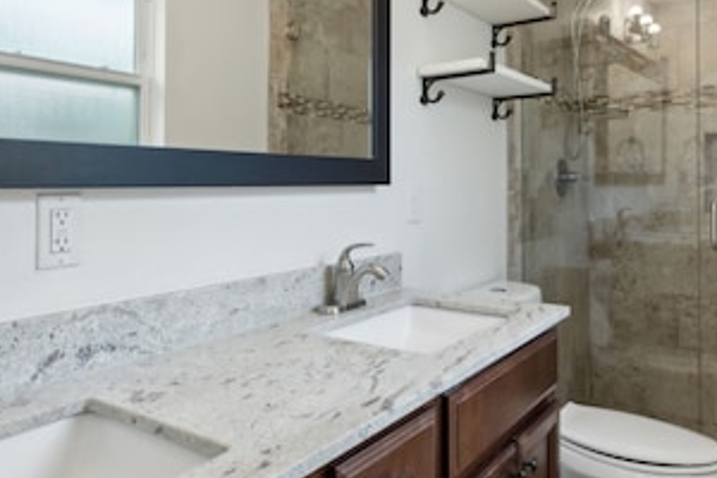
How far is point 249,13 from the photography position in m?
1.26

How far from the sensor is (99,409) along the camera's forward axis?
0.88 m

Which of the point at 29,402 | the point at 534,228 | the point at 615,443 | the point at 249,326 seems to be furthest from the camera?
the point at 534,228

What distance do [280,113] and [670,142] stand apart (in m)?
2.00

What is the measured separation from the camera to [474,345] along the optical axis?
118 cm

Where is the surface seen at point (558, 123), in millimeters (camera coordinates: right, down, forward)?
(877, -520, 2680)

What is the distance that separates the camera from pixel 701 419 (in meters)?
2.66

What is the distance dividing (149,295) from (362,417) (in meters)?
0.49

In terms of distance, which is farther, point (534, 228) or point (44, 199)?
point (534, 228)

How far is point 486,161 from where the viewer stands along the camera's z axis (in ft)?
7.54

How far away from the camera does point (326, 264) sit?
1.54 meters

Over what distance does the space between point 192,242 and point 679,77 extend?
234 cm

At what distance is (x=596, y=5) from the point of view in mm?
2686

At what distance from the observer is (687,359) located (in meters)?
2.69

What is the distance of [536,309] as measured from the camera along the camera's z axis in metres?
1.48

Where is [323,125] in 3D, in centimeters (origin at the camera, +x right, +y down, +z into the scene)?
(-9, -28, 148)

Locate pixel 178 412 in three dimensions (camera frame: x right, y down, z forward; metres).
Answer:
(-0.24, 0.23, 0.84)

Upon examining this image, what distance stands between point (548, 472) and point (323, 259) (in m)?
0.76

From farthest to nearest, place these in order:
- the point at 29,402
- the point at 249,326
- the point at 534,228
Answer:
the point at 534,228, the point at 249,326, the point at 29,402

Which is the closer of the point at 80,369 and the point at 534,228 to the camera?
the point at 80,369

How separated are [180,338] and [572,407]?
1590mm

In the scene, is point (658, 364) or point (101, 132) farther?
point (658, 364)

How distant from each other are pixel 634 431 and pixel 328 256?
1.22 metres
